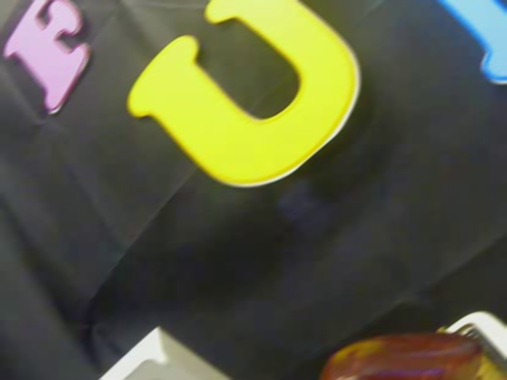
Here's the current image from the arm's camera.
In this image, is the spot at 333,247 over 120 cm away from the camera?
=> no
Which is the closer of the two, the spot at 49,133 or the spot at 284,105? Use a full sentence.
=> In this photo, of the spot at 49,133 and the spot at 284,105, the one closer to the camera is the spot at 284,105.
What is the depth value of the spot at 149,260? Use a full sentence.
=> From the look of it, the spot at 149,260 is 69.1 cm from the camera.
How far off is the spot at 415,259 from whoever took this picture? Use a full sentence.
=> The spot at 415,259 has a depth from the camera of 49.1 cm.
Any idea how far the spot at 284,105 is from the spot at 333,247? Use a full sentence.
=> The estimated distance from the spot at 333,247 to the spot at 284,105 is 23.4 cm.
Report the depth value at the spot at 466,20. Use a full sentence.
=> The spot at 466,20 appears at a camera distance of 40.0 cm.
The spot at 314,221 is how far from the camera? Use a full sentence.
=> The picture puts the spot at 314,221 at a depth of 54.3 cm.
